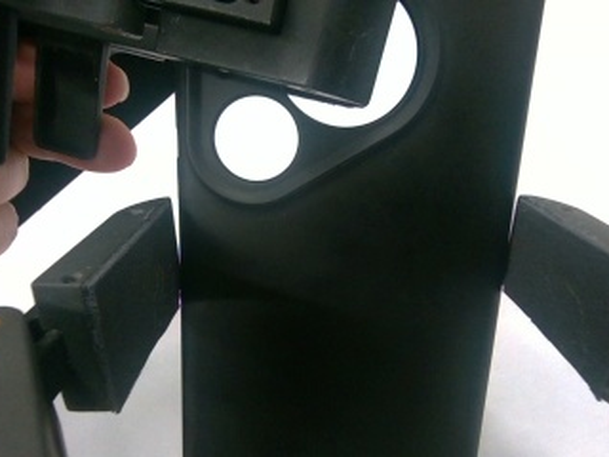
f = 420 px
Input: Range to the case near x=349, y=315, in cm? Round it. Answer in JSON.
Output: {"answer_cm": 9}
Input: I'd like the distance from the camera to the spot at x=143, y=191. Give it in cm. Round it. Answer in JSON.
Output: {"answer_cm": 35}
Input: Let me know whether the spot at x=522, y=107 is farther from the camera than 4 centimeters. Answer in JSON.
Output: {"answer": true}
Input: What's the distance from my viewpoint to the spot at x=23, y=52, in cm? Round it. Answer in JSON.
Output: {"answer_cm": 11}
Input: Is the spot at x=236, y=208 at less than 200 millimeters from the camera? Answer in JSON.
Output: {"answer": true}
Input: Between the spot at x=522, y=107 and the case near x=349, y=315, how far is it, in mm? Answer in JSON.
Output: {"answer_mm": 56}
